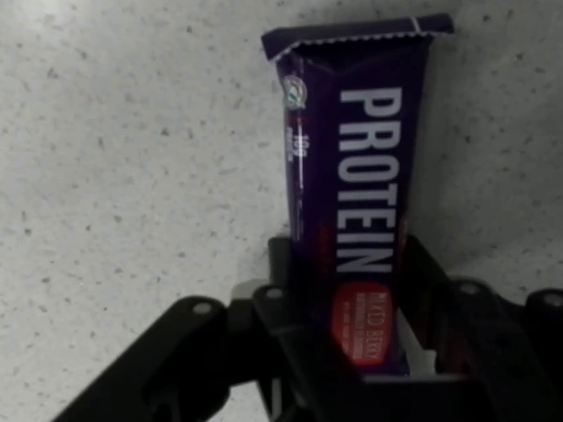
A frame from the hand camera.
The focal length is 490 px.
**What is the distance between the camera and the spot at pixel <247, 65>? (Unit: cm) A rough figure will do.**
Roughly 15 cm.

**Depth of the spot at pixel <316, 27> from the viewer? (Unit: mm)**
The depth is 124 mm.

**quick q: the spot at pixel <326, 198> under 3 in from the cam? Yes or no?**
No.

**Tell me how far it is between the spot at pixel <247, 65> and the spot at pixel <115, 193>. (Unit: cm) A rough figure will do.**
Just about 6 cm.

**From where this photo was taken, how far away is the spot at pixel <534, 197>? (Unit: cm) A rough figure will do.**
I'd estimate 17 cm.

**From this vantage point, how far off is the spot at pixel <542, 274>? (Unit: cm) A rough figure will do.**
18 cm, roughly.

